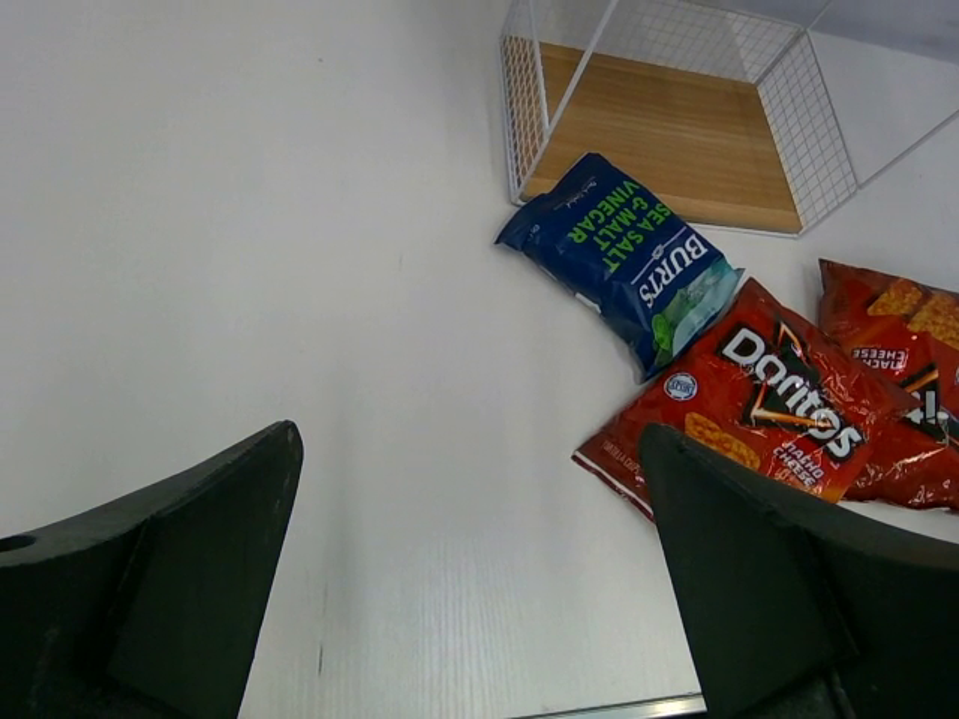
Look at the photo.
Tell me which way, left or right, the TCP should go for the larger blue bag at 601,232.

Right, no doubt.

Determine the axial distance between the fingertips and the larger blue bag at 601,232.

About 28.9 cm.

